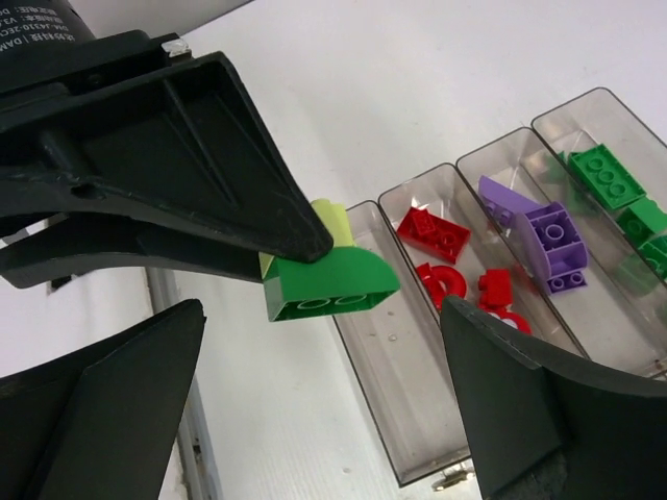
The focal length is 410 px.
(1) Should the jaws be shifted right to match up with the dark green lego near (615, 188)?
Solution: Yes.
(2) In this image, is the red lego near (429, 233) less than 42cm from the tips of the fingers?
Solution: Yes.
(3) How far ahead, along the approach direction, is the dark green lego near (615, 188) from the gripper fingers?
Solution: 205mm.
